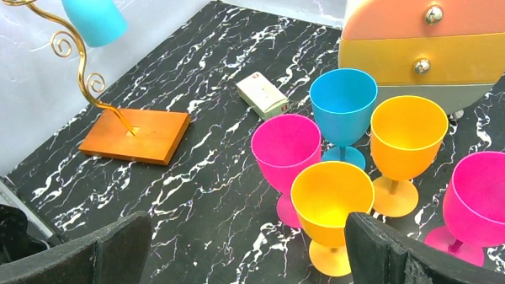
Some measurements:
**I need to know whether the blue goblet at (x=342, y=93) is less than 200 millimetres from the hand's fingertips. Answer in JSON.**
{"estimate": false}

